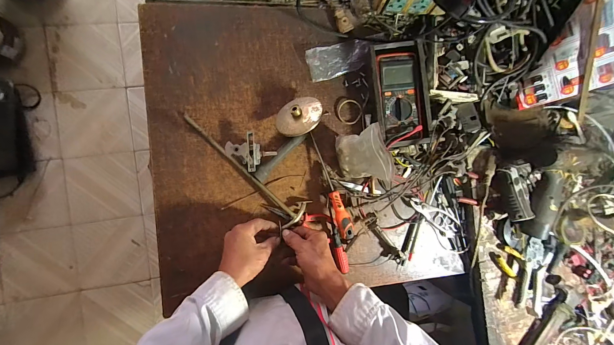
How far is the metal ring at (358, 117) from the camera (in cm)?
55.2
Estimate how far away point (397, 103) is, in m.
0.520
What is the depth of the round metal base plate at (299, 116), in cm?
49.9
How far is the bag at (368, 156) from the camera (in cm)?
48.8
